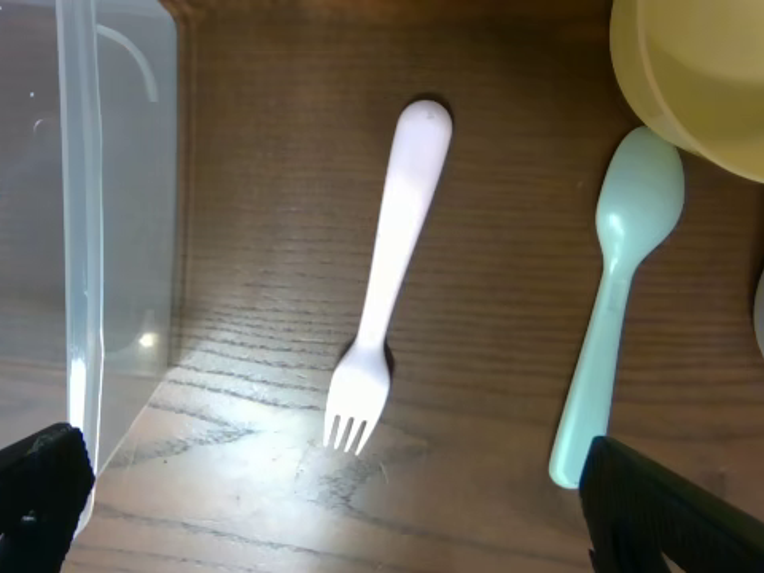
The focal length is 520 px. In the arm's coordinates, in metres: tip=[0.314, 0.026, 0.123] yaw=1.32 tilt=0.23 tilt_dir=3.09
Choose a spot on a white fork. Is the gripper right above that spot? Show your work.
White fork: at (358, 389)
Where the gripper would land: (343, 302)
Offset right in the image ≈ 0.007 m
Offset up in the image ≈ -0.037 m
Image right, in the arm's axes = (cos(yaw), sin(yaw)) = (cos(1.32), sin(1.32)) = (0.248, 0.969)
Image up, in the arm's axes = (-sin(yaw), cos(yaw)) = (-0.969, 0.248)
Move = offset right * image right + offset up * image up = 0.007 * (0.248, 0.969) + (-0.037) * (-0.969, 0.248) = (0.038, -0.002) m
Target = tip + move = (0.314, 0.026) + (0.038, -0.002) = (0.352, 0.024) m
Distance to move = sqrt(0.038^2 + (-0.002)^2) = 0.038 m
Lined up (within 0.02 m)? 0.038 >= 0.02, so no
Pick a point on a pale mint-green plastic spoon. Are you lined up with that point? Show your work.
Pale mint-green plastic spoon: at (642, 188)
Where the gripper would land: (343, 302)
Offset right in the image ≈ 0.117 m
Offset up in the image ≈ 0.051 m
Image right, in the arm's axes = (cos(yaw), sin(yaw)) = (cos(1.32), sin(1.32)) = (0.248, 0.969)
Image up, in the arm's axes = (-sin(yaw), cos(yaw)) = (-0.969, 0.248)
Move = offset right * image right + offset up * image up = 0.117 * (0.248, 0.969) + 0.051 * (-0.969, 0.248) = (-0.020, 0.126) m
Target = tip + move = (0.314, 0.026) + (-0.020, 0.126) = (0.294, 0.152) m
Distance to move = sqrt((-0.020)^2 + 0.126^2) = 0.128 m
Lined up (within 0.02 m)? 0.128 >= 0.02, so no
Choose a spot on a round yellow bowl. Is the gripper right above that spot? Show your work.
Round yellow bowl: at (726, 64)
Where the gripper would land: (343, 302)
Offset right in the image ≈ 0.145 m
Offset up in the image ≈ 0.097 m
Image right, in the arm's axes = (cos(yaw), sin(yaw)) = (cos(1.32), sin(1.32)) = (0.248, 0.969)
Image up, in the arm's axes = (-sin(yaw), cos(yaw)) = (-0.969, 0.248)
Move = offset right * image right + offset up * image up = 0.145 * (0.248, 0.969) + 0.097 * (-0.969, 0.248) = (-0.058, 0.165) m
Target = tip + move = (0.314, 0.026) + (-0.058, 0.165) = (0.256, 0.191) m
Distance to move = sqrt((-0.058)^2 + 0.165^2) = 0.175 m
Lined up (within 0.02 m)? 0.175 >= 0.02, so no
